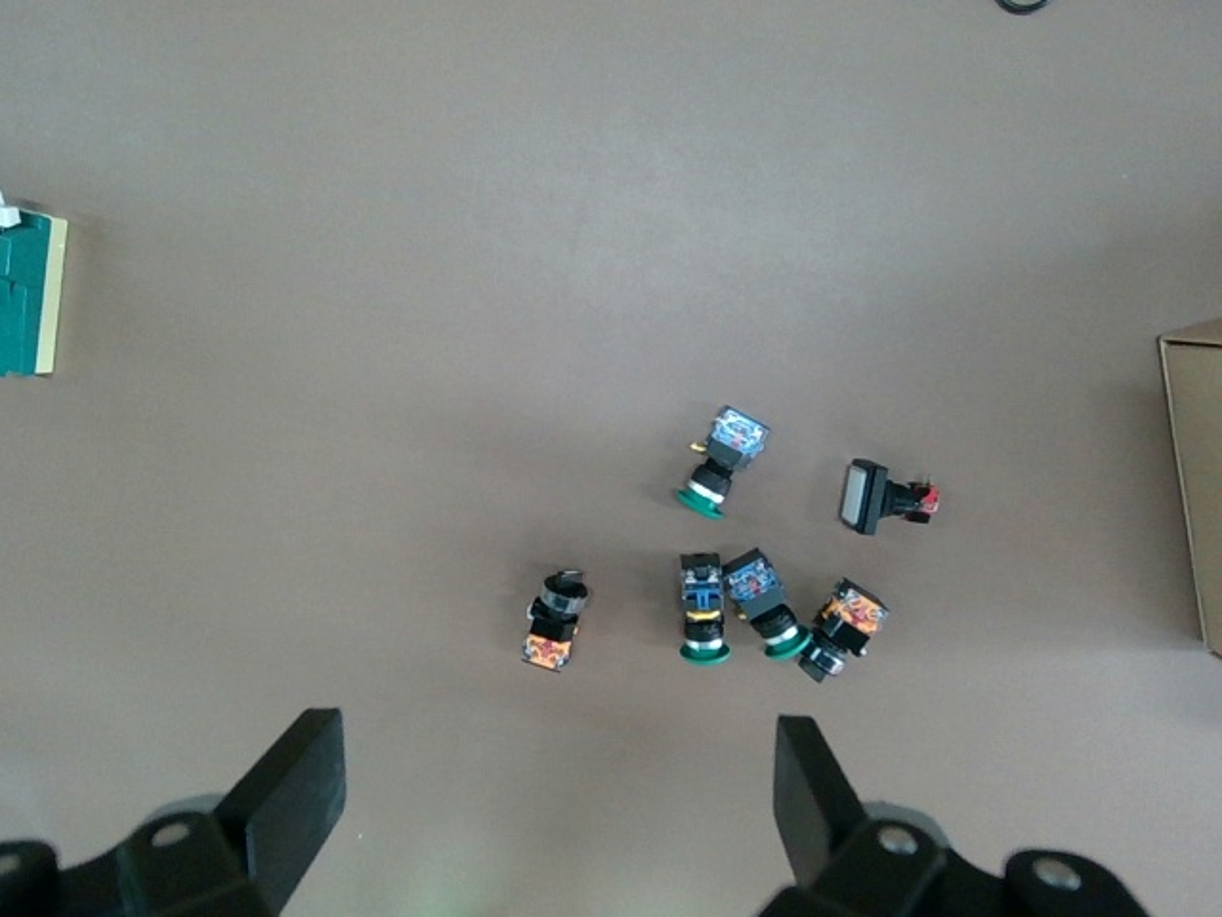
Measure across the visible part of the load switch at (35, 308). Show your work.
True span ≈ 12.3 cm
Edges: (35, 211), (35, 375)
Apparent span = 375 - 211 = 164 px
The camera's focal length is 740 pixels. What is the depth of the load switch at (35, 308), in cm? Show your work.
Depth = focal length × true span / apparent span = 740 × 12.3 / 164 = 55.5 cm
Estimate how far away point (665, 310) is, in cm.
54.0
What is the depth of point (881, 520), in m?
0.560
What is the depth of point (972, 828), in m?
0.601
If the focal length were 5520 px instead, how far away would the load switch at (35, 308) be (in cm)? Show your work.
Depth = focal length × true span / apparent span = 5520 × 12.3 / 164 = 414.0 cm
